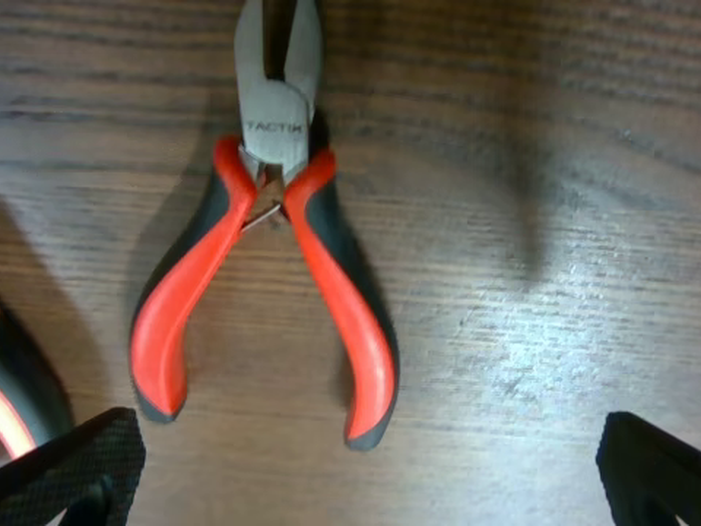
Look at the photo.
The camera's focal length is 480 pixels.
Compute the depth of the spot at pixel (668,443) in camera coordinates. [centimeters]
The depth is 7.4 cm.
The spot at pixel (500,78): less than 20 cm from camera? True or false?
True.
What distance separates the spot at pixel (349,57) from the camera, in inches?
That's 3.5 in.
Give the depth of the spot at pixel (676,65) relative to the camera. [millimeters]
85 mm from the camera.
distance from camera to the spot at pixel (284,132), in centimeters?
Roughly 8.8 cm from the viewpoint.
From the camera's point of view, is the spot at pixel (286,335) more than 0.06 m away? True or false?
True.
